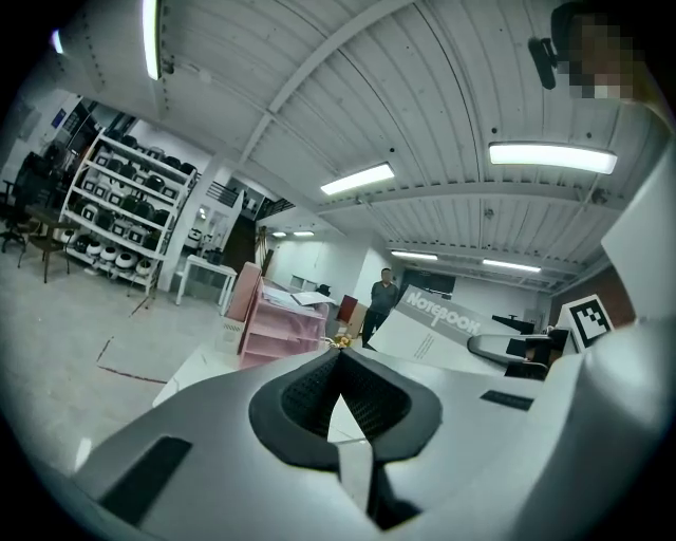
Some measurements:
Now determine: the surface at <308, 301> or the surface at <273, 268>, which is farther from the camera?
the surface at <273, 268>
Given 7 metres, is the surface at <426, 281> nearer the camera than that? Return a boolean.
true
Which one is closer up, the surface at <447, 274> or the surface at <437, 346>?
the surface at <437, 346>
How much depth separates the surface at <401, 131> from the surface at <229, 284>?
0.9 metres
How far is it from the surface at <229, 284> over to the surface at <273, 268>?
3.7 metres
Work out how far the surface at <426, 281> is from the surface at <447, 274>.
0.7 metres
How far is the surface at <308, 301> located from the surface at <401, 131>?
1.9 metres
